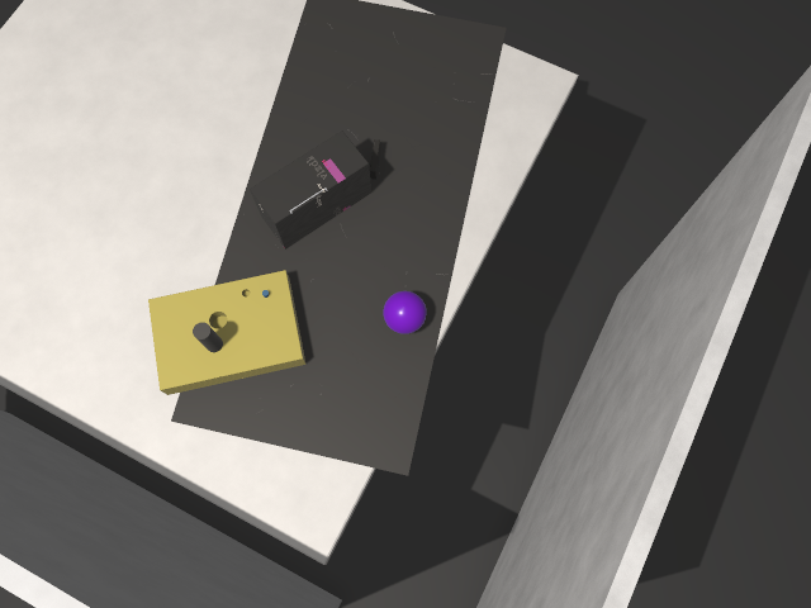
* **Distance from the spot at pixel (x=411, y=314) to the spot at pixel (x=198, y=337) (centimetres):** 26
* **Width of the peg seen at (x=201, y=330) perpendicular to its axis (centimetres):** 2
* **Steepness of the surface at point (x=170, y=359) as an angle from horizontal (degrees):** 0
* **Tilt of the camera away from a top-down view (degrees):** 18
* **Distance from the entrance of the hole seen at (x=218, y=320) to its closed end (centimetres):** 2
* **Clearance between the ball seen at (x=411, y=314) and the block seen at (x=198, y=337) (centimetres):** 11
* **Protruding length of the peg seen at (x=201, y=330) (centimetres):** 6
